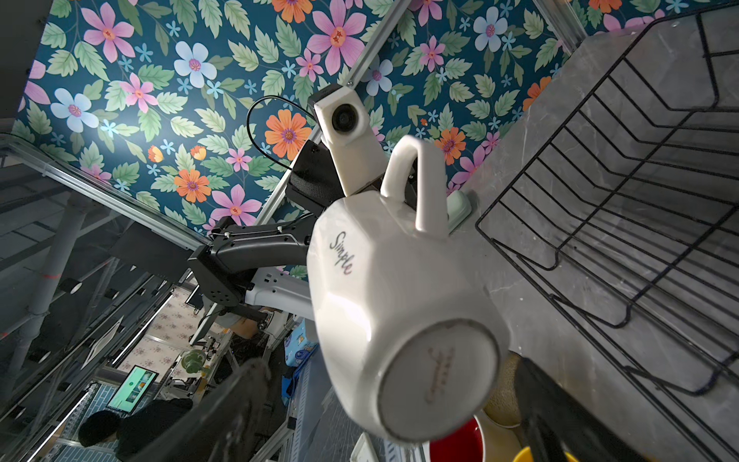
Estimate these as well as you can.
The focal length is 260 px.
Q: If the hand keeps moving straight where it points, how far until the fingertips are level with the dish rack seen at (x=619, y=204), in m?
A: Along the gripper's pointing direction, the dish rack seen at (x=619, y=204) lies ahead of the fingertips by 0.272 m.
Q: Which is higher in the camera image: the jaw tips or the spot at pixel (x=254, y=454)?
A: In the camera image, the jaw tips appear higher than the spot at pixel (x=254, y=454).
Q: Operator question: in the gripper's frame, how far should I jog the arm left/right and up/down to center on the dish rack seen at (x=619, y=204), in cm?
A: To line the gripper up with the dish rack seen at (x=619, y=204) in its own frame, it should move 33.1 cm right and 5.5 cm down.
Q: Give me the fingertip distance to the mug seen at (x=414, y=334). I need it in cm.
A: The Euclidean distance from the gripper fingertips to the mug seen at (x=414, y=334) is 2.6 cm.
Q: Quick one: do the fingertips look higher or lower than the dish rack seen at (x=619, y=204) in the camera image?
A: In the camera image, the fingertips appear lower than the dish rack seen at (x=619, y=204).
